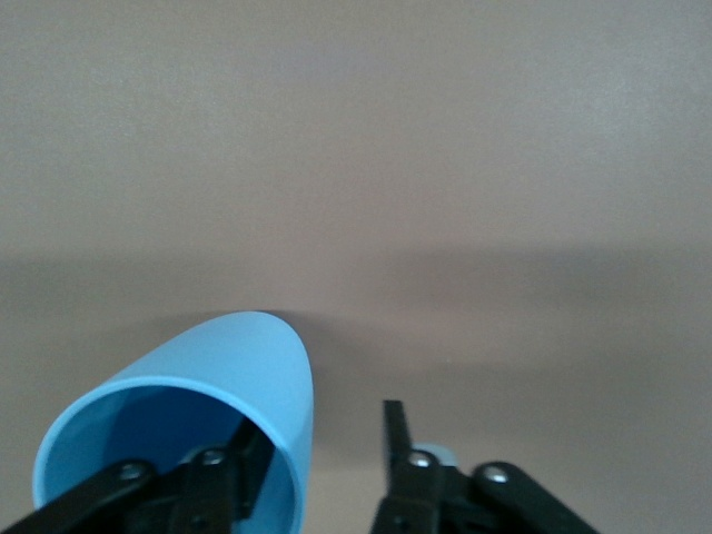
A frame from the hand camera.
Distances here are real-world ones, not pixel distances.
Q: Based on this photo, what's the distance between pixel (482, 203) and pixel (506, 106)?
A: 4.5 cm
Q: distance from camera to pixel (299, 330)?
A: 22.0 cm
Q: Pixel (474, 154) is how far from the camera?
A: 20.3 cm
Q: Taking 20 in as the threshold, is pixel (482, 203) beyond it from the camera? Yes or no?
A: no
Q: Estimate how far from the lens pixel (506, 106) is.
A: 19.8 cm
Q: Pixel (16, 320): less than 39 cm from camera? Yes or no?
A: yes
